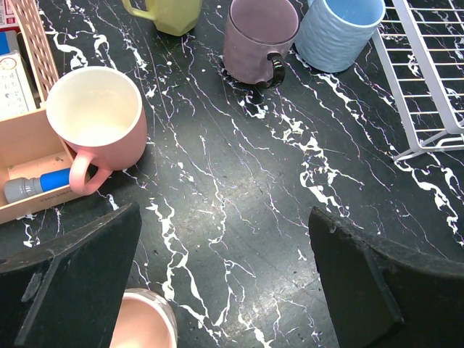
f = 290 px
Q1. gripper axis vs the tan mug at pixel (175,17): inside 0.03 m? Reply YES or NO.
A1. NO

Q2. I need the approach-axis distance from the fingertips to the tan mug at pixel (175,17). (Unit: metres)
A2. 0.318 m

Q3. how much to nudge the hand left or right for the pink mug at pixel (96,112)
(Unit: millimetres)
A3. Left: 138 mm

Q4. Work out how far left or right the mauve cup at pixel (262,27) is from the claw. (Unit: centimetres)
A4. Right: 4.7 cm

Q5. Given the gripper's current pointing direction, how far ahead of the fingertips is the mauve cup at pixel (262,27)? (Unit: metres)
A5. 0.321 m

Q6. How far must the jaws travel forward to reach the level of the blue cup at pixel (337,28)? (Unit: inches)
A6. 11.8 in

